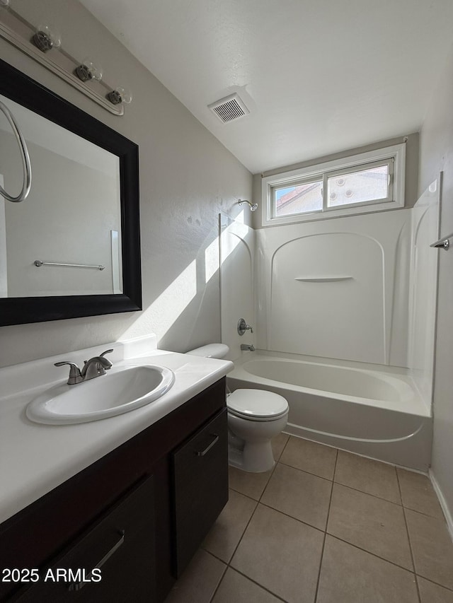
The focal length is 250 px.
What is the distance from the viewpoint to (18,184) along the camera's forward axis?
35.3 inches

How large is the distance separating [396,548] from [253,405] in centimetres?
90

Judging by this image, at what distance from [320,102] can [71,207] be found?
1.80 m

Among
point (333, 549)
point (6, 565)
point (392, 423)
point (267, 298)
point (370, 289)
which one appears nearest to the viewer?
point (6, 565)

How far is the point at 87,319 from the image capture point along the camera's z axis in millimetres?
1146

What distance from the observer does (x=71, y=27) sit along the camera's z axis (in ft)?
3.52

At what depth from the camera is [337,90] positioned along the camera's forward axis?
1636 millimetres

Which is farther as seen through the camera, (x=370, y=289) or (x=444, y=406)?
(x=370, y=289)

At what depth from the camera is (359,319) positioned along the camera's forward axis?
237 centimetres

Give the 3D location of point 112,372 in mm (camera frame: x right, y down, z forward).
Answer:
(-491, 307, 1058)

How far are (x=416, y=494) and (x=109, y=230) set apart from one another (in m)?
2.25

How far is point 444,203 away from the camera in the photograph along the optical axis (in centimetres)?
141

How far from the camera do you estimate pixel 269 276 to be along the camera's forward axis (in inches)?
110

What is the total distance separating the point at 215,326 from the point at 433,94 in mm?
2246

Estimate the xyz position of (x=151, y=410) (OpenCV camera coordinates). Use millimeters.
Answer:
(-225, 325, 734)

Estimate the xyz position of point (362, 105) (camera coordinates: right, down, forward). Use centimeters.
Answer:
(98, -142, 178)

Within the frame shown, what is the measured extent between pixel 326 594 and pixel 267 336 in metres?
2.01

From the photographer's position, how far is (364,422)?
1.73m

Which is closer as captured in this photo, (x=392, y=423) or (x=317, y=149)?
(x=392, y=423)

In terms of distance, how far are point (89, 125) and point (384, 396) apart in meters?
2.74

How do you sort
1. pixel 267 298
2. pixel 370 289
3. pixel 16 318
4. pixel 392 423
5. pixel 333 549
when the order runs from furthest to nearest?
1. pixel 267 298
2. pixel 370 289
3. pixel 392 423
4. pixel 333 549
5. pixel 16 318

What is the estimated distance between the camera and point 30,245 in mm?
948
